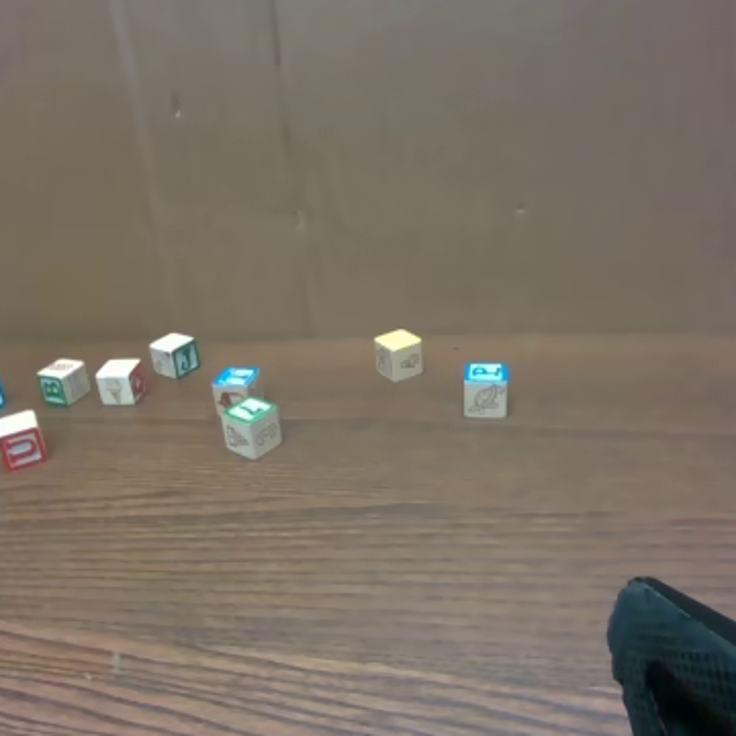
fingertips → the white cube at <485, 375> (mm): 399
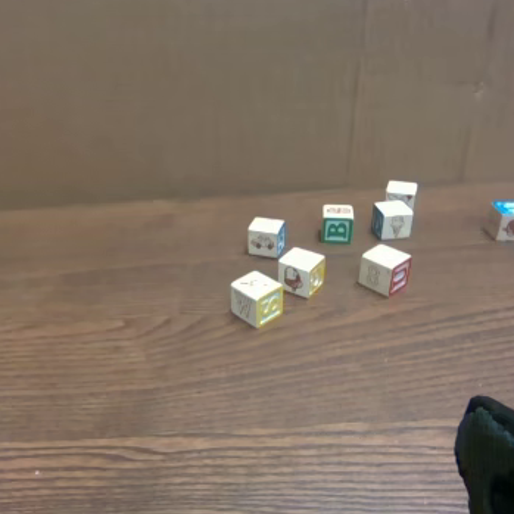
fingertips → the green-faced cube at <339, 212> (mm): 427
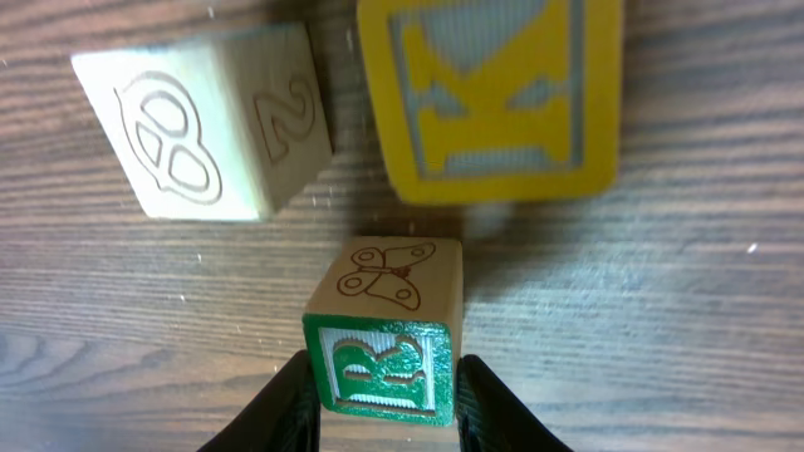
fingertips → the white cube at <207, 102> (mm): 69
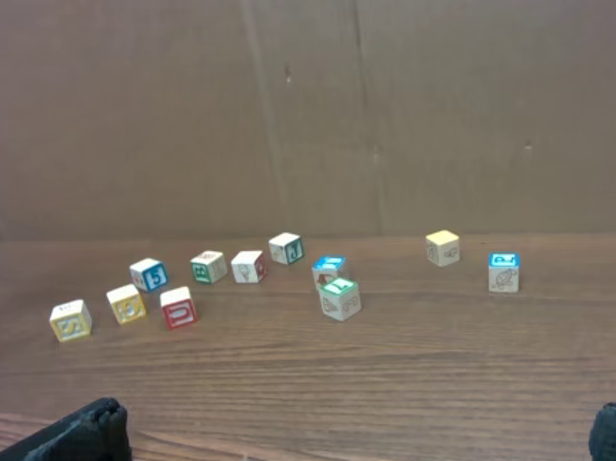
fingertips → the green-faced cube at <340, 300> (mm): 367
